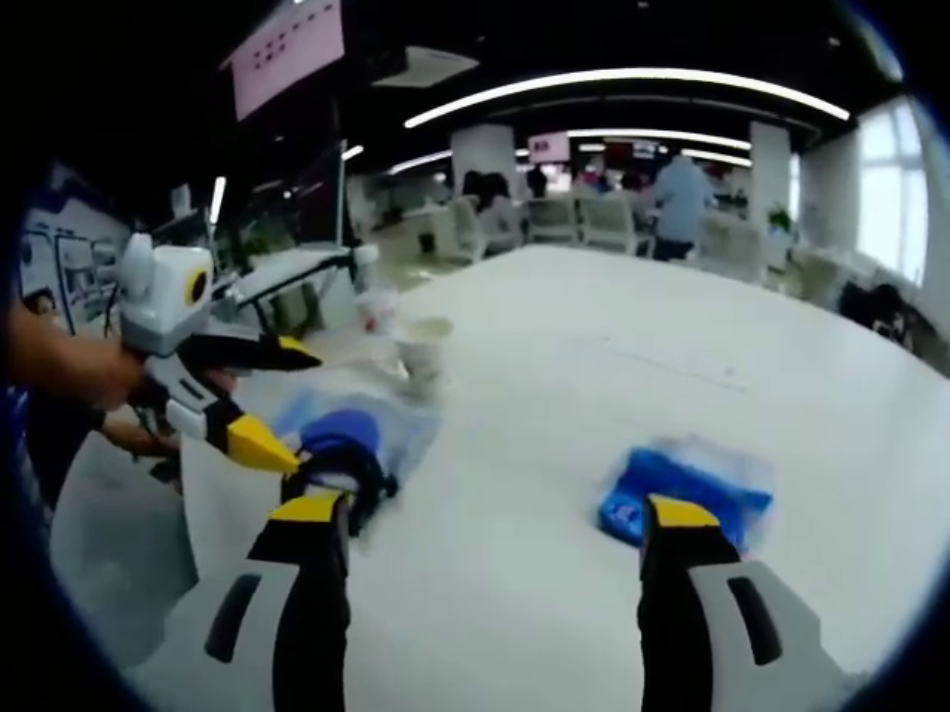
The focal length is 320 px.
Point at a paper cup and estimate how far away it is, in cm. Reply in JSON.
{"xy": [431, 349], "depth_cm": 33.0}
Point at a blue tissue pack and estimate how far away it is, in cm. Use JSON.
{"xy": [739, 503], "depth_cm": 16.4}
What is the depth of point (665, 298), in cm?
58.5
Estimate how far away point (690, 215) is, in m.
1.84
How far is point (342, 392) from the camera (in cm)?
40.3
